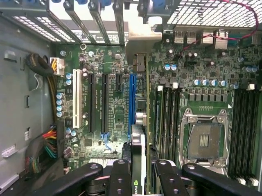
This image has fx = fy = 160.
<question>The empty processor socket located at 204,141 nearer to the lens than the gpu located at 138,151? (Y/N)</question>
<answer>N.</answer>
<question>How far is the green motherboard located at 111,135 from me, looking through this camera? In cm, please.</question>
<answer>Approximately 25.0 cm.</answer>
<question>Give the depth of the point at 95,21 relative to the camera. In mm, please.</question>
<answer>The point at 95,21 sits about 154 mm away.</answer>
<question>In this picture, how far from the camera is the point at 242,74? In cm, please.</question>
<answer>Roughly 24.8 cm from the viewpoint.</answer>
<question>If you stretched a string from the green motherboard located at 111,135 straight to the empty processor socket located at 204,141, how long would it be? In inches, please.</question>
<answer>I'd say 5.8 in.</answer>
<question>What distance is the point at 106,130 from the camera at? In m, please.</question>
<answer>About 0.247 m.</answer>
